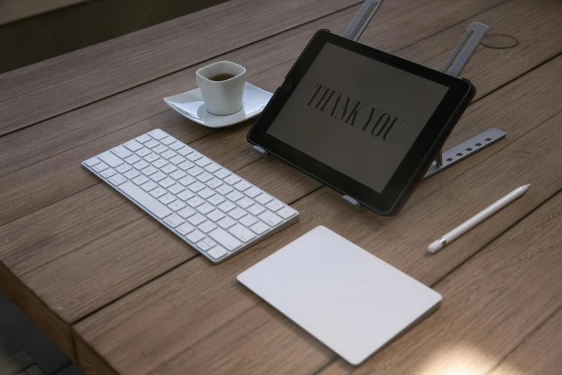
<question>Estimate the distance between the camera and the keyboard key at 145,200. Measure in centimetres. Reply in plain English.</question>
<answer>From the lens, the keyboard key at 145,200 is about 119 centimetres away.</answer>
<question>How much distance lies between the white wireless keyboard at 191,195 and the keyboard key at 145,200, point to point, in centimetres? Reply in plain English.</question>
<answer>The white wireless keyboard at 191,195 and the keyboard key at 145,200 sit about 6 centimetres from each other.</answer>
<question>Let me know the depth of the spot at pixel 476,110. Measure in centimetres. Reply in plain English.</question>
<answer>The distance between the lens and the spot at pixel 476,110 is 138 centimetres.</answer>
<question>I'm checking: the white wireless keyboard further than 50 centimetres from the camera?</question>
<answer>Yes</answer>
